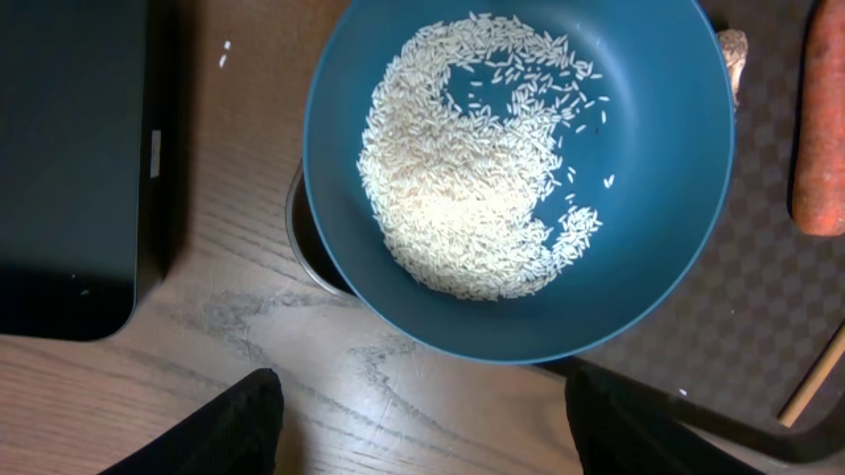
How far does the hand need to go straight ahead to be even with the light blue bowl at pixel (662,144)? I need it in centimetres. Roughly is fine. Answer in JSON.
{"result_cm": 16}
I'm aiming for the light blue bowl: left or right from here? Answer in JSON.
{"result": "right"}
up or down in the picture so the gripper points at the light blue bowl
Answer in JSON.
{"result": "up"}
